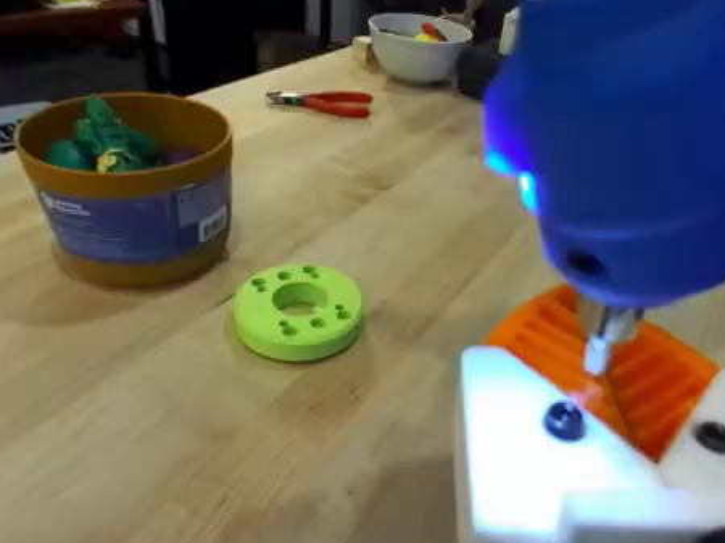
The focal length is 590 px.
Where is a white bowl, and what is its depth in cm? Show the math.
Pixel: (414, 47)
Opposite edges: (372, 48), (463, 48)
Span in the image = 463 − 372 = 91 px
Physical span ≈ 12.8 cm
Distance from the camera = focal length × physical span / span in the image = 590 × 12.8 / 91 = 83.0 cm
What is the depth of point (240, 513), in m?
0.30
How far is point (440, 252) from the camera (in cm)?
51.1
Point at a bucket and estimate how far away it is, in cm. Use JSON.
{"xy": [129, 190], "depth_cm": 36.8}
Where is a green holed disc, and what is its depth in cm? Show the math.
Pixel: (297, 311)
Opposite edges: (232, 312), (364, 312)
Span in the image = 364 − 232 = 132 px
Physical span ≈ 8.7 cm
Distance from the camera = focal length × physical span / span in the image = 590 × 8.7 / 132 = 38.9 cm
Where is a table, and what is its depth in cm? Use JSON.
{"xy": [166, 419], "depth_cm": 33.7}
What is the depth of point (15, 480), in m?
0.30
